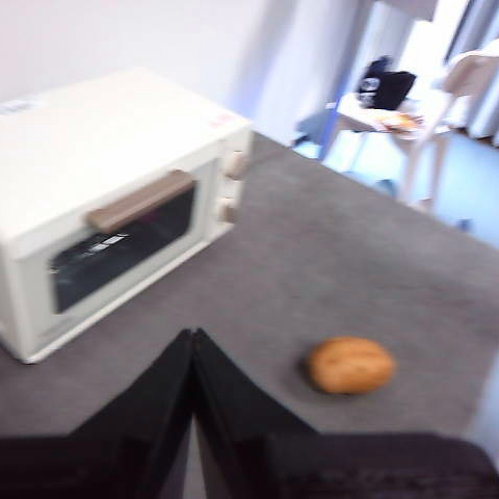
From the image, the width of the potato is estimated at six centimetres.
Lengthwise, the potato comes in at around ten centimetres.
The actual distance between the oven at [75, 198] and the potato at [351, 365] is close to thirty-four centimetres.
